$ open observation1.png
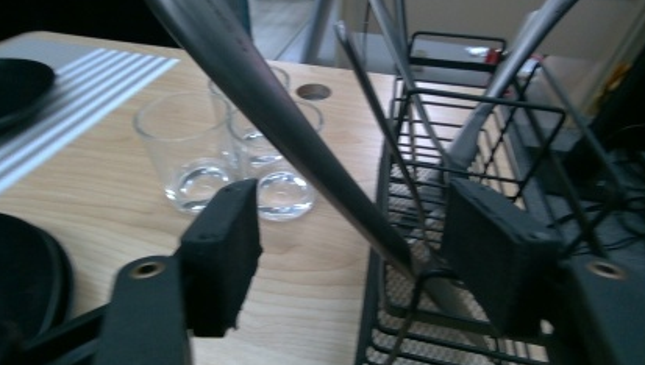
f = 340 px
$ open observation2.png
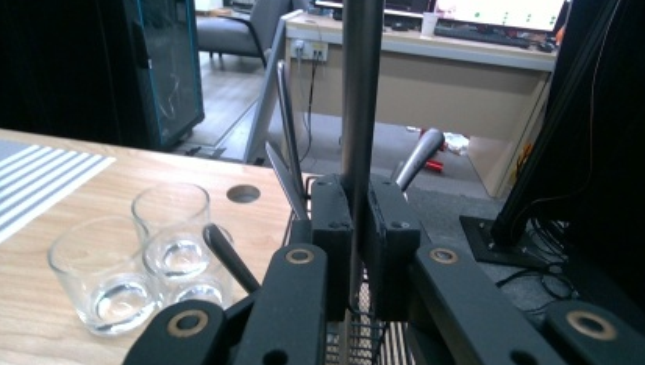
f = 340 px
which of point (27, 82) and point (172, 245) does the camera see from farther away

Point (27, 82).

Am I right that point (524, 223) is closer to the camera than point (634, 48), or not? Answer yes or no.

No.

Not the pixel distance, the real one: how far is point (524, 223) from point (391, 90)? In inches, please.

32.3 inches.

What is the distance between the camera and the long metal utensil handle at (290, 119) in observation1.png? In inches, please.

3.1 inches.

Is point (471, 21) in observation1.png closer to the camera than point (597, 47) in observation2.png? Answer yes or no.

No.

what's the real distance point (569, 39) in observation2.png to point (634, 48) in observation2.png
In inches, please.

8.0 inches.

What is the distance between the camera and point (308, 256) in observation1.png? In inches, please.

10.7 inches.

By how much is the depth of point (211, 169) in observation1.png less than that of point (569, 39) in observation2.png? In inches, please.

34.3 inches.

